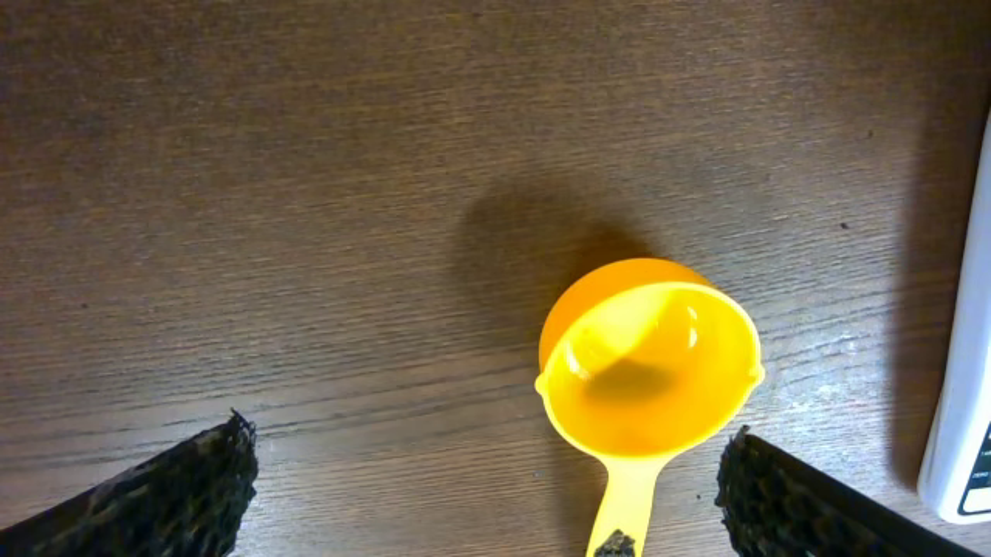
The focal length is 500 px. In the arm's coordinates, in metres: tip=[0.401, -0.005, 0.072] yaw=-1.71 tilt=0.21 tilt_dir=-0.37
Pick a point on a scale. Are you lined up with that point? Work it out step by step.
Scale: at (954, 477)
Going straight down, the gripper lands at: (482, 318)
Error right in the image ≈ 0.173 m
Error up in the image ≈ -0.058 m
Image right, in the arm's axes = (cos(yaw), sin(yaw)) = (cos(-1.71), sin(-1.71)) = (-0.139, -0.990)
Image up, in the arm's axes = (-sin(yaw), cos(yaw)) = (0.990, -0.139)
Move = error right × image right + error up × image up = 0.173 × (-0.139, -0.990) + (-0.058) × (0.990, -0.139) = (-0.081, -0.163) m
Target = tip + move = (0.401, -0.005) + (-0.081, -0.163) = (0.320, -0.168) m
Length of the move = √((-0.081)² + (-0.163)²) = 0.182 m
Lined up (within 0.02 m)? 0.182 ≥ 0.02, so no
